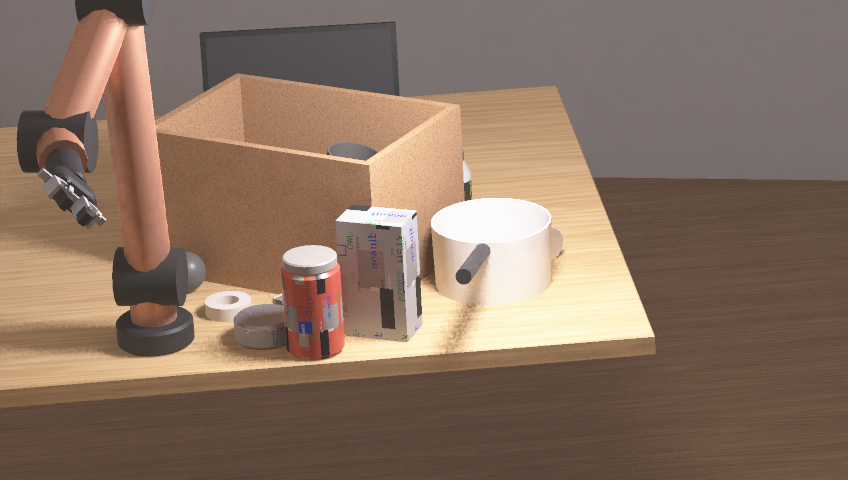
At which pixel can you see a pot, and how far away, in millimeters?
[492,251], 4191 millimeters

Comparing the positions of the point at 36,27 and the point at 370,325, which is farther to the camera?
the point at 36,27

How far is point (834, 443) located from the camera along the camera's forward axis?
5.462m

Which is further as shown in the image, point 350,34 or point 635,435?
point 635,435

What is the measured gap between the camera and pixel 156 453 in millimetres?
5561

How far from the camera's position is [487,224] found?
4.354 meters

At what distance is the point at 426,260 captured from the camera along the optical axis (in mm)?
4324

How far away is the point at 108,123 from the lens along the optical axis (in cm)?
400.0

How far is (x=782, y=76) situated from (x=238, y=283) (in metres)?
2.523

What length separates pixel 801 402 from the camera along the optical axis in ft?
18.458

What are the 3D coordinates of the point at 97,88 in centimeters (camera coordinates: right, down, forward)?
(-42.0, -19.5, 389.5)

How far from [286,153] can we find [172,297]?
0.883ft

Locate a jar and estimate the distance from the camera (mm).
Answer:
(312, 302), 4045 mm

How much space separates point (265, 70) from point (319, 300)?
833mm

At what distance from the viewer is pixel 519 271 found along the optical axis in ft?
13.821

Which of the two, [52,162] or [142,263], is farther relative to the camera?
[142,263]

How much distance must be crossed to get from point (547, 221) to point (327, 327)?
40.1 cm

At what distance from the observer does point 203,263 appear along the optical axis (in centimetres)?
431.3

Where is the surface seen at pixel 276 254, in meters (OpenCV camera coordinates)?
(-0.208, 0.020, 4.273)
